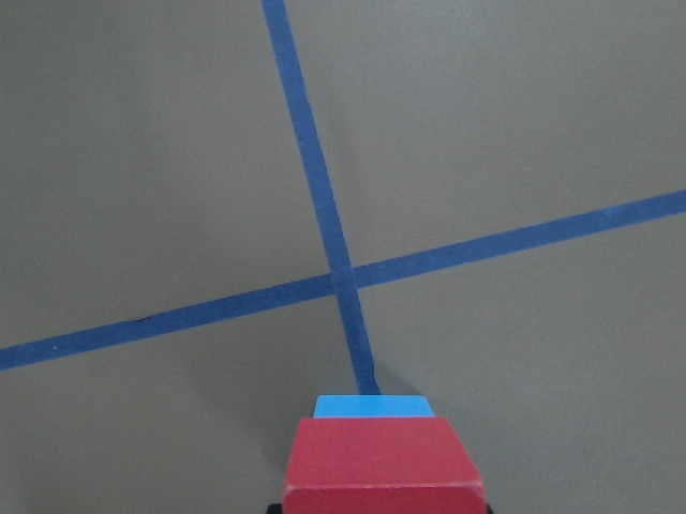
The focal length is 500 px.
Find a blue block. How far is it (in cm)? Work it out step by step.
Position in the image: (372, 406)
Edge pixels: (315, 406), (430, 406)
Size in pixels = 430 − 315 = 115 px
Physical size ≈ 4.9 cm
Distance = focal length × physical size ÷ size in pixels = 500 × 4.9 ÷ 115 = 21.3 cm
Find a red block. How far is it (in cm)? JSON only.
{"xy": [381, 463], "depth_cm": 14.3}
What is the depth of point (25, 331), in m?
0.230
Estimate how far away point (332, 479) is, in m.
0.135
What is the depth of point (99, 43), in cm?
22.7
